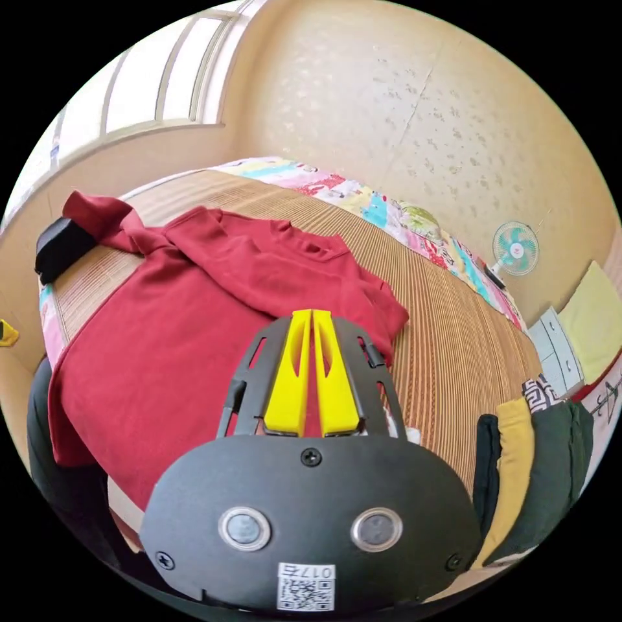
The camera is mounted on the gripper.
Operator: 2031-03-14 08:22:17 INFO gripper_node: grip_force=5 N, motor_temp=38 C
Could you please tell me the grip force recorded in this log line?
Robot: The recorded grip force is 5 N.
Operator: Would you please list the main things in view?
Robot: Red top, gripper, bed, striped mat, folded clothes, fan, drawers, window.
Operator: Find the distance between the mat seen at (453, 337) and the camera.
Robot: About 0.440 meters
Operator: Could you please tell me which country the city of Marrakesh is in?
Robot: Marrakesh is in Morocco.
Operator: Could you work out the distance between the point at (455, 372) and the mat seen at (453, 337)?
Robot: About 0.128 meters
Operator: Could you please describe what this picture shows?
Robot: A fisheye view from above a black gripper with yellow fingertips shows a red long-sleeved top spread out on a bed with a striped brown mat, with other clothes and a fan nearby.
Operator: farther from camera: the red long sleeve seen at (194, 324) or the point at (400, 195)?
Robot: The point at (400, 195)
